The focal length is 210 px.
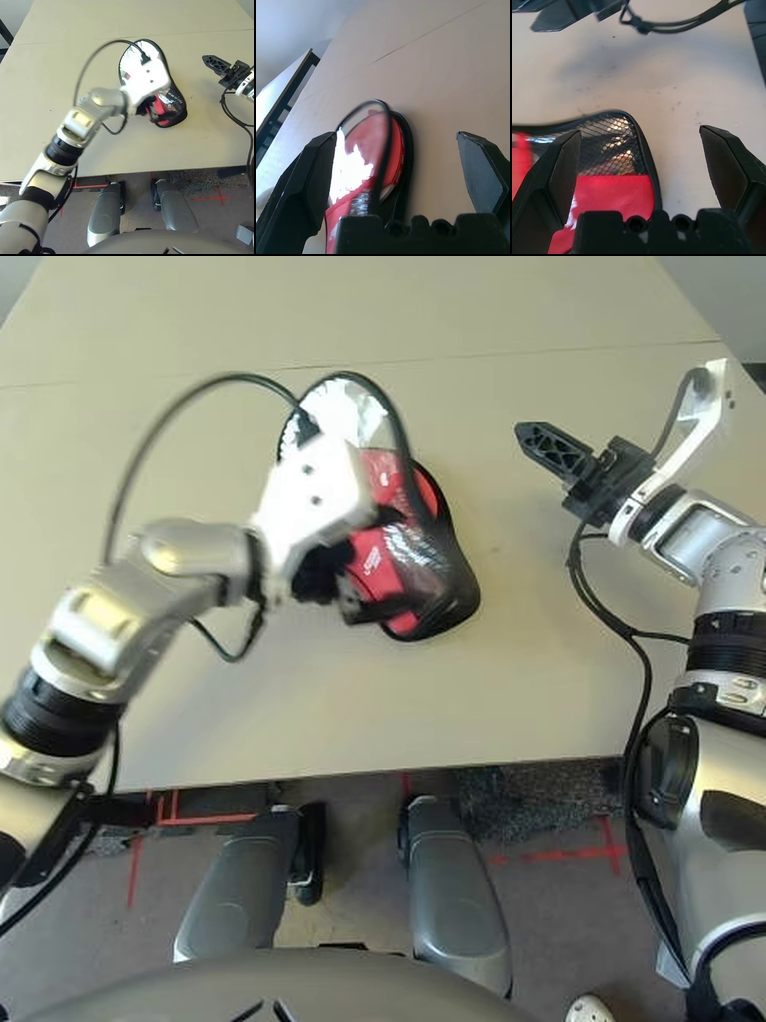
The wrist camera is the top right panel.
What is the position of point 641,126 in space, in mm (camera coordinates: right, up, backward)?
(3, 1, -249)

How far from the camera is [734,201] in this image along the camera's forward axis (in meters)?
0.085

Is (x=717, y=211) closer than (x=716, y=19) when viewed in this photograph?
Yes

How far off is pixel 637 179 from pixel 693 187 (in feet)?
0.179

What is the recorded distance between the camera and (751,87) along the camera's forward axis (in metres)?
0.268

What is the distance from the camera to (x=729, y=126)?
23.9 centimetres

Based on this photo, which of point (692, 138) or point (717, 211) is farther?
point (692, 138)

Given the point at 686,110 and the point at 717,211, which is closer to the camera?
the point at 717,211

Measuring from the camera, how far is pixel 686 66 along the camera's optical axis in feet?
0.978

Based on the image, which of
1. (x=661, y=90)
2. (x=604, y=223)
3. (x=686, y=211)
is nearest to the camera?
(x=604, y=223)

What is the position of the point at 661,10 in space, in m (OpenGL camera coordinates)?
(0.041, 0.218, -0.394)

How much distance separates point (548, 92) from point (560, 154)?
9.14 inches

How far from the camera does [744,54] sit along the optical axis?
0.301 metres

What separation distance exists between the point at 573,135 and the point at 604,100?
6.61 inches

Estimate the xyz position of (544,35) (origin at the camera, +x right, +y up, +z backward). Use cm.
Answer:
(-17.7, 17.1, -38.1)

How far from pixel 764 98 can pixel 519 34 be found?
1.413 feet

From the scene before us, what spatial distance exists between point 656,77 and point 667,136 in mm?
96

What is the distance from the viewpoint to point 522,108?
28.0 centimetres

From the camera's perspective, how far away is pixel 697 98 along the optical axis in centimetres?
26.5

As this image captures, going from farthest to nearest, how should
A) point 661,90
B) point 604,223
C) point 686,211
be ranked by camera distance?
point 661,90 > point 686,211 > point 604,223

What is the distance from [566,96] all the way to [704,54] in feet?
0.680

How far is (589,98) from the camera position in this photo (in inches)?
11.02

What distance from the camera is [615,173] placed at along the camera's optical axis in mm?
210
